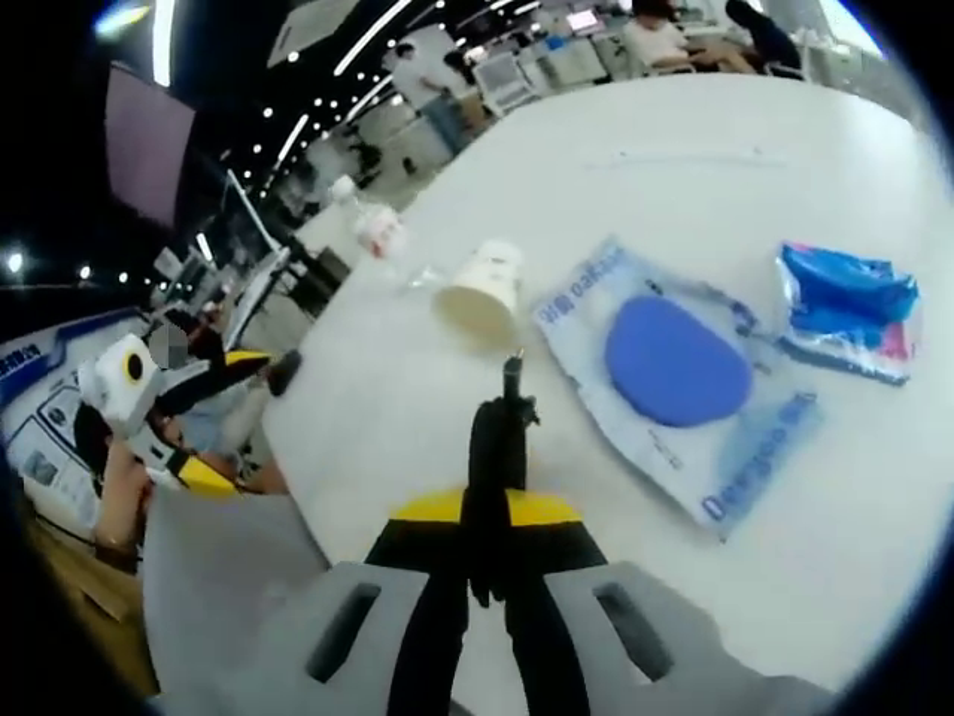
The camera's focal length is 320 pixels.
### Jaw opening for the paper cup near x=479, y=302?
Around 5.6 centimetres

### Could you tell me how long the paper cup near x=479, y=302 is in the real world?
Around 8.0 centimetres

